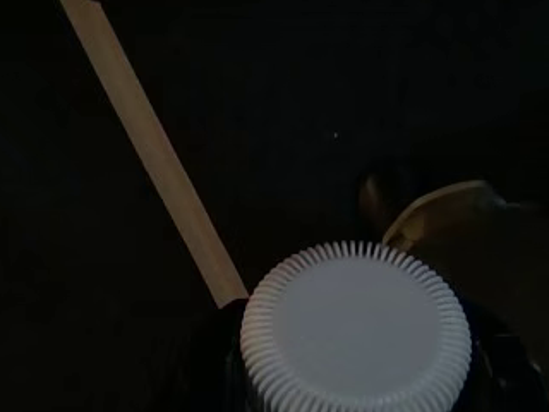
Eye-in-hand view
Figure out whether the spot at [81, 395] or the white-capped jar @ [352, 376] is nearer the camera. the white-capped jar @ [352, 376]
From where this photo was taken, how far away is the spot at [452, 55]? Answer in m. about 0.568 meters
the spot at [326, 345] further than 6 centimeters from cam yes
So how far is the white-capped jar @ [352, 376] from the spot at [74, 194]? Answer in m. about 0.559 meters
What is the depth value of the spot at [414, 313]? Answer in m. about 0.085 meters
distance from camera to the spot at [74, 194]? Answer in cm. about 60.6 centimeters
